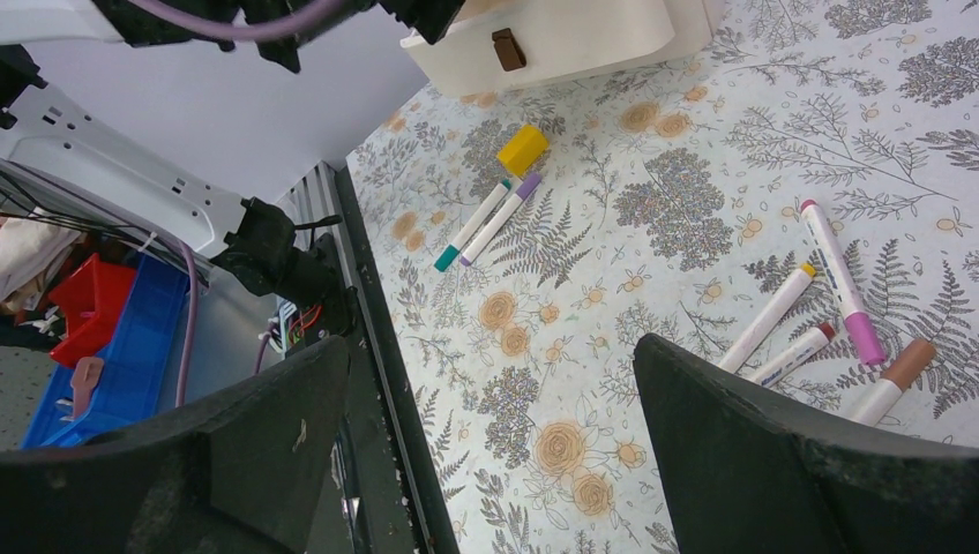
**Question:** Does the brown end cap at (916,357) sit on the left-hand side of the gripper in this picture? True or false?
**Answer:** false

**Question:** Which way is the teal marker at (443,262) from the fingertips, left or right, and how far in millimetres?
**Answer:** left 54 mm

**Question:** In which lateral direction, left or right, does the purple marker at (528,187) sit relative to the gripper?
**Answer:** right

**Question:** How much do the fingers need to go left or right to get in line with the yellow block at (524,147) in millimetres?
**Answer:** right 33 mm

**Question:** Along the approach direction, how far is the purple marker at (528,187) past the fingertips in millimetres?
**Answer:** 333 mm

